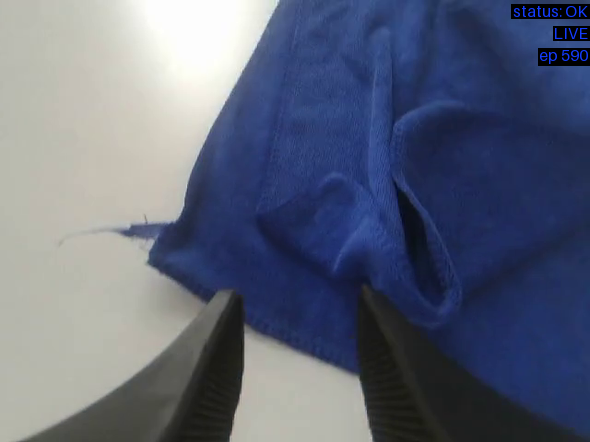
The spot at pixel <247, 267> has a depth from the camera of 25.8 cm.
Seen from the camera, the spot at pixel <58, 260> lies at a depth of 25.7 cm.
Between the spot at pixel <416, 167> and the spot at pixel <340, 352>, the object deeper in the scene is the spot at pixel <416, 167>.
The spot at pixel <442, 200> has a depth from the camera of 27.7 cm.
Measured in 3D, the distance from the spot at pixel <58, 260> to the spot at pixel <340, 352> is 16.4 cm.
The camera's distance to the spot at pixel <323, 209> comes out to 27.4 cm.
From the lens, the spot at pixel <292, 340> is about 24.2 cm away.
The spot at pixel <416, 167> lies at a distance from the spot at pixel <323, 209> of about 6.4 cm.
